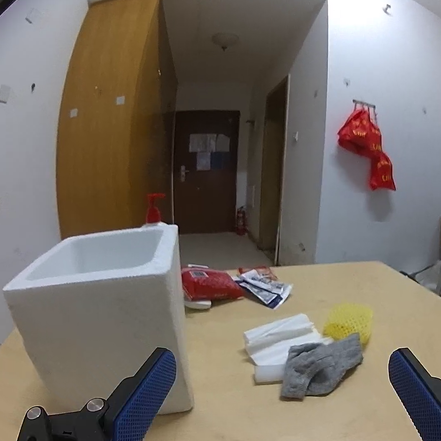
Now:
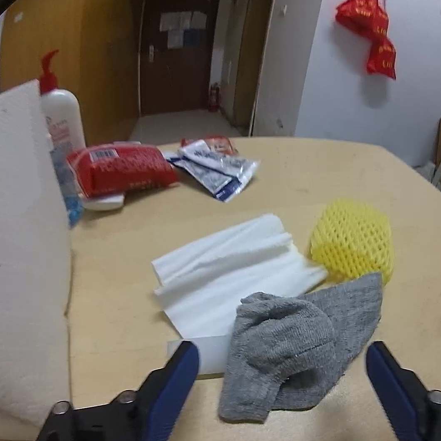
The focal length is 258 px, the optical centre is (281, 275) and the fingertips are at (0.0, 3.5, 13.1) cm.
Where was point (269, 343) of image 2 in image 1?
[304, 359]
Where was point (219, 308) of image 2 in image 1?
[278, 356]
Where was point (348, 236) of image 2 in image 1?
[343, 320]
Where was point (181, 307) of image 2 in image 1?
[259, 354]
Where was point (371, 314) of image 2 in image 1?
[354, 351]
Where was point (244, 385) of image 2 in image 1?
[293, 379]
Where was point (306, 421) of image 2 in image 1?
[324, 400]
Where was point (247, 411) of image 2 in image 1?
[294, 391]
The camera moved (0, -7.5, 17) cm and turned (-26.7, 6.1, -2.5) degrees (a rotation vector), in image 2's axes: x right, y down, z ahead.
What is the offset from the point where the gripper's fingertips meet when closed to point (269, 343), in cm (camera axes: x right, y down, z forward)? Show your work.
In image 1: (304, 359)
Lens distortion: small
Without the rotation = (304, 359) rotated by (26.7, -6.1, 2.5) degrees = (275, 236)
Disparity in y = 236 − 343 = -107 px
Pixels from centre = 236 − 275 = -39 px
Depth = (focal length × move down − pixels from centre × move ahead) / disparity = (258 × (-7.5) − (-39) × 17) / (-107) = (-1935 − (-663)) / (-107) = -1272 / (-107) = 11.9 cm
Right of the camera = (x − centre x) × depth / focal length = (269 − 281) × 11.9 / 258 = -0.6 cm
Down from the camera = (y − centre y) × depth / focal length = (343 − 275) × 11.9 / 258 = 3.1 cm
From the fingertips = (right, down, depth) − fingertips = (-0.6, 3.1, 11.9) − (0.0, 3.5, 13.1) = (-0.6, -0.4, -1.2) cm
Would the fingertips close on that exact spot? yes
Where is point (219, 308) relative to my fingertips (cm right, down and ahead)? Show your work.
In image 1: (278, 356)
Lens distortion: small
Without the rotation = (278, 356) rotated by (26.7, -6.1, 2.5) degrees = (250, 232)
Disparity in y = 232 − 308 = -76 px
Pixels from centre = 232 − 275 = -43 px
Depth = (focal length × move down − pixels from centre × move ahead) / disparity = (258 × (-7.5) − (-43) × 17) / (-76) = (-1935 − (-731)) / (-76) = -1204 / (-76) = 15.8 cm
Right of the camera = (x − centre x) × depth / focal length = (219 − 281) × 15.8 / 258 = -3.8 cm
Down from the camera = (y − centre y) × depth / focal length = (308 − 275) × 15.8 / 258 = 2.0 cm
From the fingertips = (right, down, depth) − fingertips = (-3.8, 2.0, 15.8) − (0.0, 3.5, 13.1) = (-3.8, -1.5, 2.7) cm
Would the fingertips close on that exact spot? no
